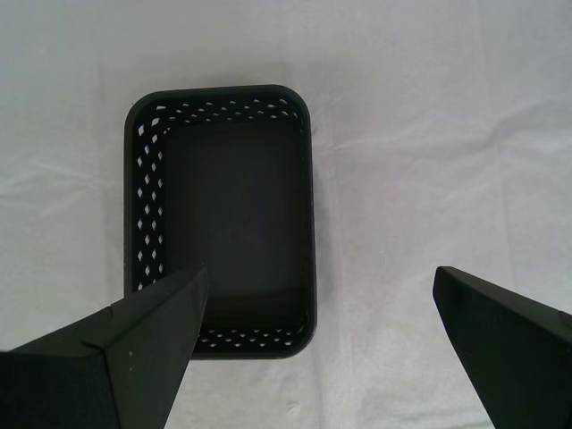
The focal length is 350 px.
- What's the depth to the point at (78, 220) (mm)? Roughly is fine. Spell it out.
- three hundred six millimetres
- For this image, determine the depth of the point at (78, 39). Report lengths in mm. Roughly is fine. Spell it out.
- three hundred sixteen millimetres
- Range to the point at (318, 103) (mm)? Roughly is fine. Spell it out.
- three hundred millimetres
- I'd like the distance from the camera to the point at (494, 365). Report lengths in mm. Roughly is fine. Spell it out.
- seventy-nine millimetres
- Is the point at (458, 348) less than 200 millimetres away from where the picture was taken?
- yes
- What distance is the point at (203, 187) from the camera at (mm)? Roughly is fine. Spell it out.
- three hundred one millimetres
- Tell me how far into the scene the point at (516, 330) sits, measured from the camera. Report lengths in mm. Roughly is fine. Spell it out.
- seventy-three millimetres
